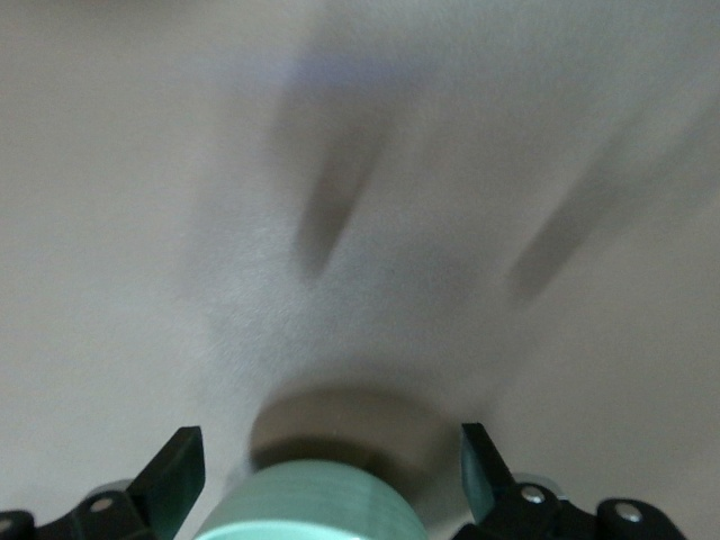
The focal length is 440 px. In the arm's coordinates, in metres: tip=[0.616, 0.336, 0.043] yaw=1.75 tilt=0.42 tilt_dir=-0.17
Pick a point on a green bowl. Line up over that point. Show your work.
Green bowl: pixel (306, 500)
Spot straight below the gripper: (352, 352)
Offset right in the image ≈ -0.017 m
Offset up in the image ≈ -0.058 m
Image right, in the arm's axes = (cos(yaw), sin(yaw)) = (cos(1.75), sin(1.75)) = (-0.178, 0.984)
Image up, in the arm's axes = (-sin(yaw), cos(yaw)) = (-0.984, -0.178)
Move = offset right × image right + offset up × image up = -0.017 × (-0.178, 0.984) + (-0.058) × (-0.984, -0.178) = (0.060, -0.006) m
New position = tip + move = (0.616, 0.336) + (0.060, -0.006) = (0.676, 0.330) m
Distance to move = √(0.060² + (-0.006)²) = 0.060 m
Lined up already (within 0.02 m)? 0.060 ≥ 0.02, so no
